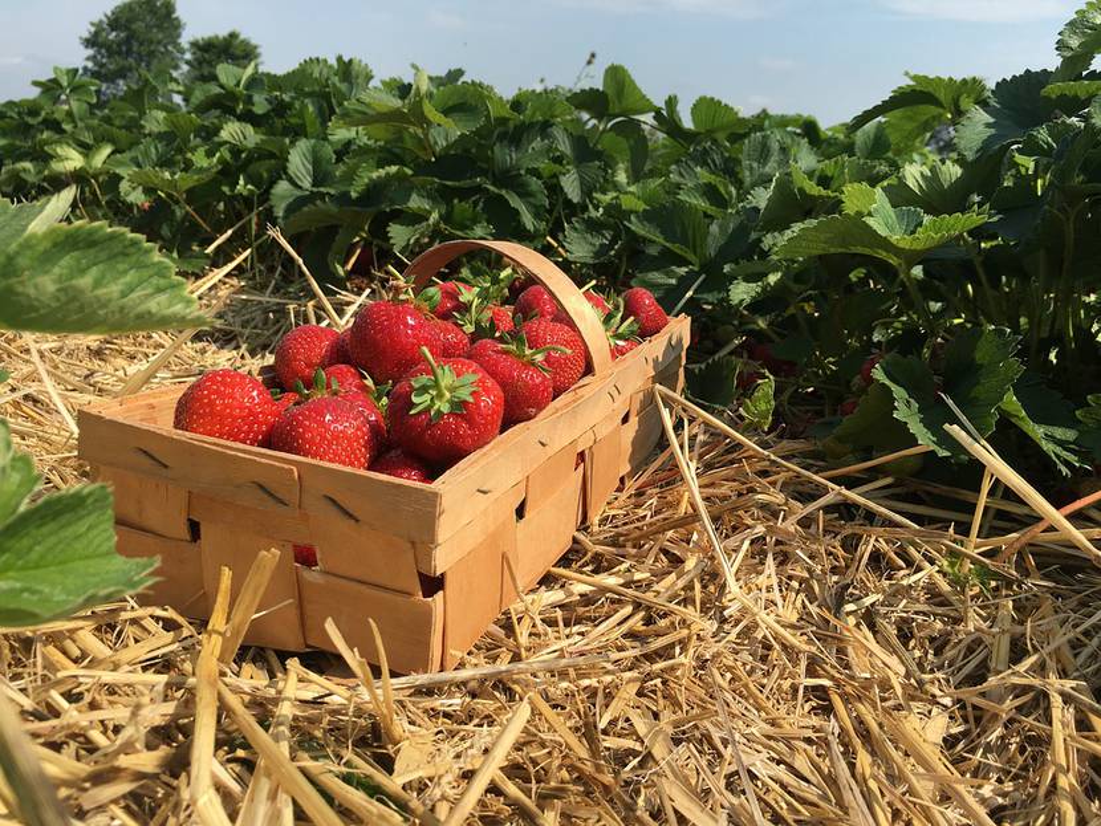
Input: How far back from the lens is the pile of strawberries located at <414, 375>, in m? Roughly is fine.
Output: It's roughly 0.68 m from the lens.
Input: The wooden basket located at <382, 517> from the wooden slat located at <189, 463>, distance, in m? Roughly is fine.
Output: roughly 0.10 m
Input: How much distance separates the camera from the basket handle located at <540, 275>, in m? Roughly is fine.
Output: Its depth is about 0.75 m.
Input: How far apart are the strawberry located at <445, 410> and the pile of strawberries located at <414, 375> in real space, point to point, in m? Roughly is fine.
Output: Around 0.04 m.
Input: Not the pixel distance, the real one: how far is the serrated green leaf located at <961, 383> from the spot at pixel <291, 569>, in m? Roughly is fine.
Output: Around 0.38 m.
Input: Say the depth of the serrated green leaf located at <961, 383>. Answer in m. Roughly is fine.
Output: It's about 0.78 m away.
